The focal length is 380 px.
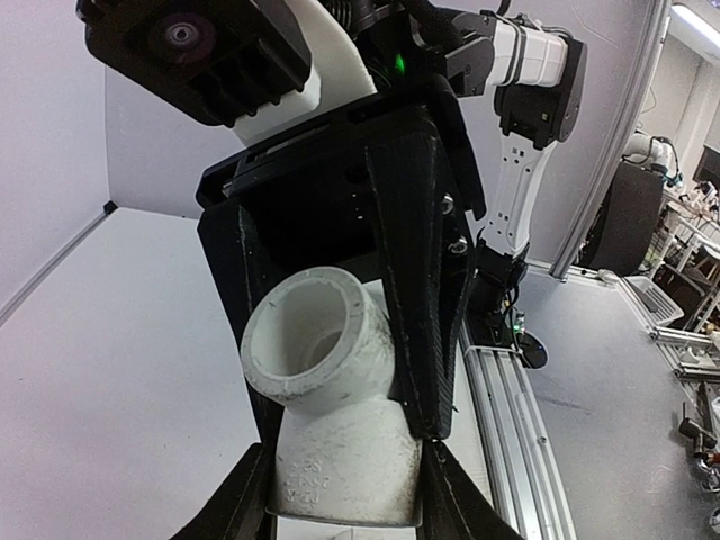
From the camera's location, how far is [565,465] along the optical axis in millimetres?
401

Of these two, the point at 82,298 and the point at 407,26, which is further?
the point at 82,298

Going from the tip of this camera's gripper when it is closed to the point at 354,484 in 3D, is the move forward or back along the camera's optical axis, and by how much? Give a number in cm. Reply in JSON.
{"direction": "back", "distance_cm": 2.2}

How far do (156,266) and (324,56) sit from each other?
60.0cm

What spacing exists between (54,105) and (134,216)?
29.4cm

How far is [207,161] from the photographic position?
2.339ft

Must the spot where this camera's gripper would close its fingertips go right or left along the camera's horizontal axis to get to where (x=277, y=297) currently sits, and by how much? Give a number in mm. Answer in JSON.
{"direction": "left", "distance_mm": 19}

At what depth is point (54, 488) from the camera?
266 millimetres

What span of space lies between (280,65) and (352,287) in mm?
55

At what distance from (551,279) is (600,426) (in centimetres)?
41.3

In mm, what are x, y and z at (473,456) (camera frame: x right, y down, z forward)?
(151, 238, 415)

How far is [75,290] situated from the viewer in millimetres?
505

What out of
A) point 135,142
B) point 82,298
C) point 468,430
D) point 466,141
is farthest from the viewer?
point 135,142

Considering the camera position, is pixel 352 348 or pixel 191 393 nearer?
pixel 352 348

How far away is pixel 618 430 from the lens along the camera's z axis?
45.7 cm

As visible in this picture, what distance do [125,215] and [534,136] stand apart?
2.503 ft

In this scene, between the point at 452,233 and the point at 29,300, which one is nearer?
the point at 452,233

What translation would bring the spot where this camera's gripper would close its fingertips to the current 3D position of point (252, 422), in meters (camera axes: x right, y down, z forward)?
(-0.114, 0.132, 0.314)

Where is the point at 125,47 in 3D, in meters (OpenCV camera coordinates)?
(-0.049, -0.047, 0.065)

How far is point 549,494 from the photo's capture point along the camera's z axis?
0.36 metres

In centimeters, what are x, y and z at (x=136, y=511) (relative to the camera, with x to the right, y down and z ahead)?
(-21.1, 24.4, 28.2)

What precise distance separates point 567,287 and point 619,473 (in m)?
0.48

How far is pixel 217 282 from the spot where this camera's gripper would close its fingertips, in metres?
0.06

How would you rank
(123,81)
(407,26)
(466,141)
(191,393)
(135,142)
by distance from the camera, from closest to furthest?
(466,141) < (407,26) < (191,393) < (123,81) < (135,142)

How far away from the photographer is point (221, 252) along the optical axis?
11.5 cm

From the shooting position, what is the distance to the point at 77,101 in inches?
21.62

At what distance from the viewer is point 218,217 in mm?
119
